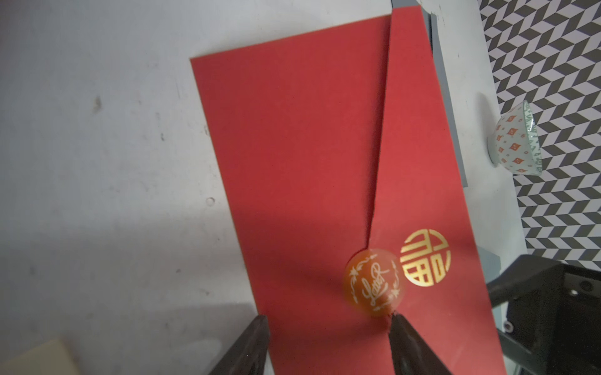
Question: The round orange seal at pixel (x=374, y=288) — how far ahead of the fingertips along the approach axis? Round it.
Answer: ~1 centimeter

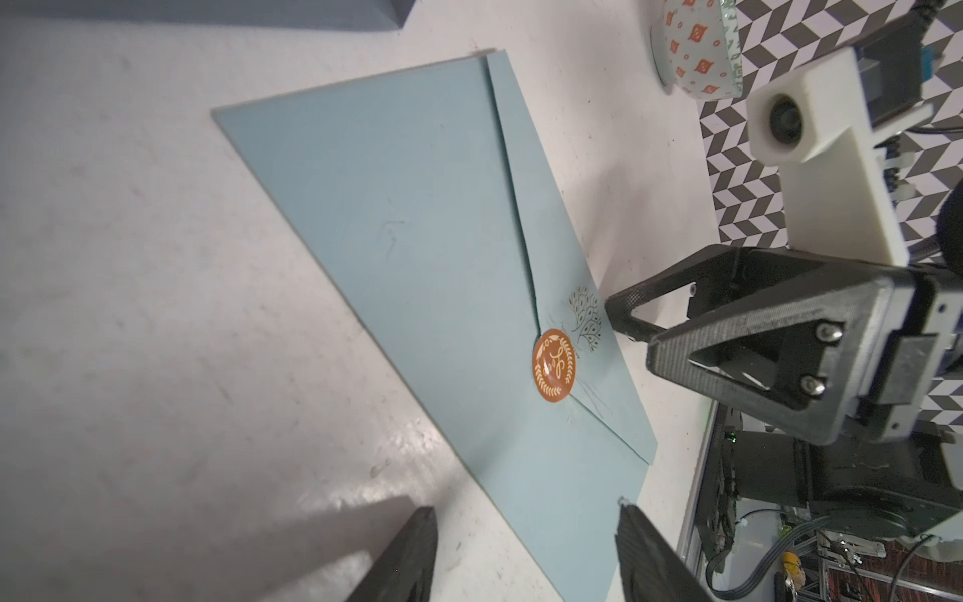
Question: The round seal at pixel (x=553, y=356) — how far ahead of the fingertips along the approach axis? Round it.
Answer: ~7 centimeters

